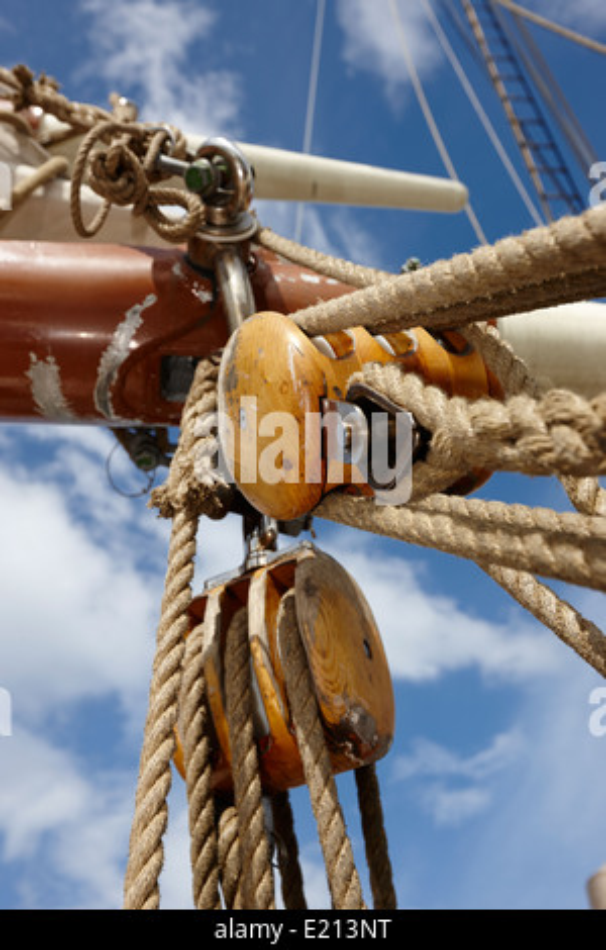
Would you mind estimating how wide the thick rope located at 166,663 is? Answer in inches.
0.8
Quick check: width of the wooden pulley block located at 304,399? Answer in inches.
6.4
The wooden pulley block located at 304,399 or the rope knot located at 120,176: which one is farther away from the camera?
rope knot
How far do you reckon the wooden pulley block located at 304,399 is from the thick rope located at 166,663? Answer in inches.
10.1
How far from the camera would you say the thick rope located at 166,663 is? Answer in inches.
44.2
